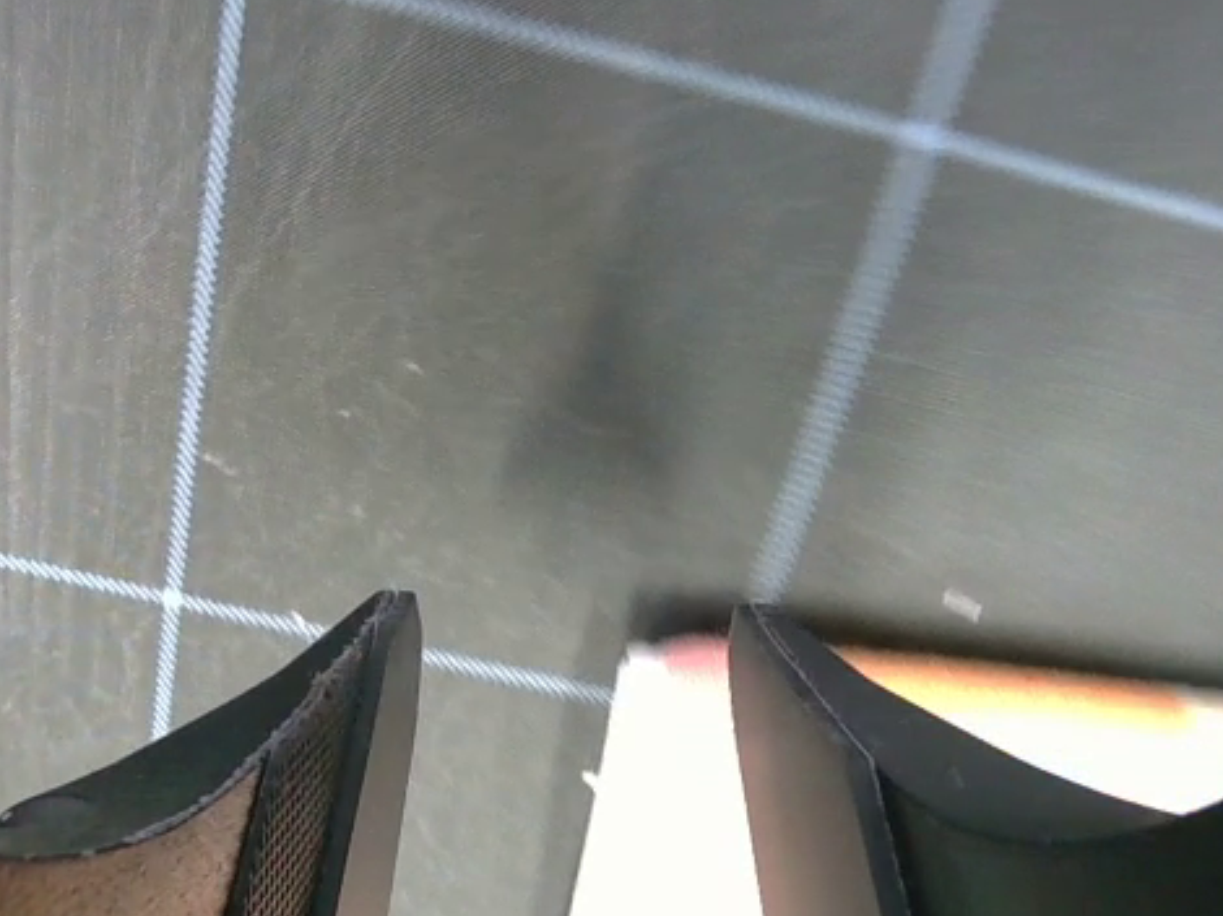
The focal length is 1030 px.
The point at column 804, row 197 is 0 centimeters above the table.
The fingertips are 3 centimeters off the table.
